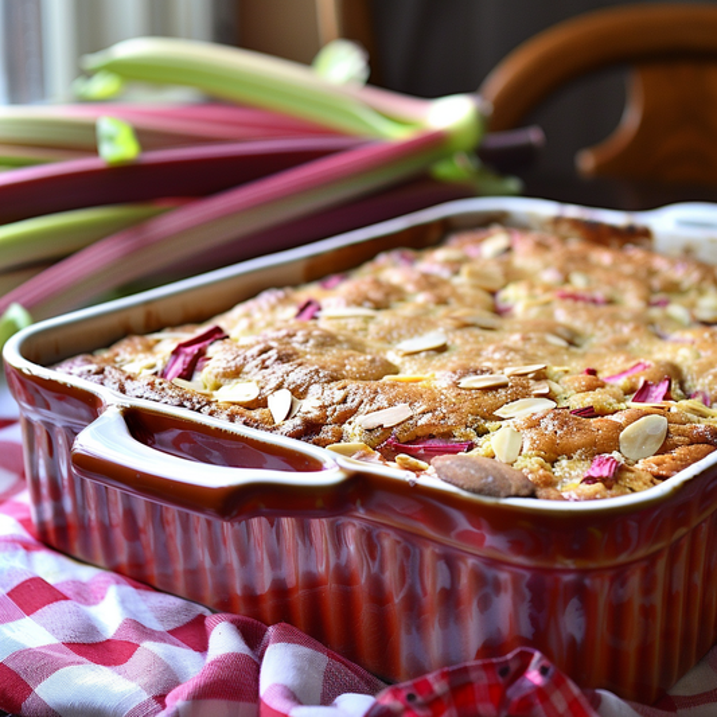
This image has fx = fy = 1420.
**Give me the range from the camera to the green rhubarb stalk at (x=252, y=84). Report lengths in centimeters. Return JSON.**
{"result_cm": 82}

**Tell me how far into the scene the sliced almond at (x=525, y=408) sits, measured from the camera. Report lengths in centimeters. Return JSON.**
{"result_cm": 45}

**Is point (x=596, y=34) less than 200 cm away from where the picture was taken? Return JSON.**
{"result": true}

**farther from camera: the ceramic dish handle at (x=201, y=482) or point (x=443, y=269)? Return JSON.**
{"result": "point (x=443, y=269)"}

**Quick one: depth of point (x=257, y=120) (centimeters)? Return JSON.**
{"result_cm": 78}

